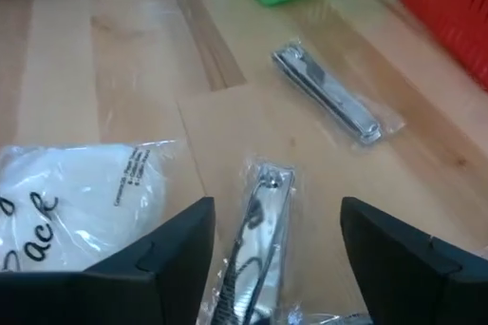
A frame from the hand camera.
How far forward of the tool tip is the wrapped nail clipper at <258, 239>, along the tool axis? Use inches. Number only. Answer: 0.3
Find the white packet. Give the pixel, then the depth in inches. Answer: <55, 203>, 4.6 inches
